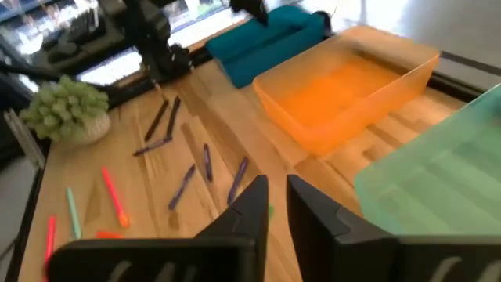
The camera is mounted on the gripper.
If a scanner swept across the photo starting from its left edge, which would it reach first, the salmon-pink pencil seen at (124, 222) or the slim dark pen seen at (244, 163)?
the salmon-pink pencil
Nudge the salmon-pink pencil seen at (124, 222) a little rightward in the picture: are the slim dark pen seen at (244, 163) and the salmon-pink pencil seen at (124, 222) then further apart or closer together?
closer together
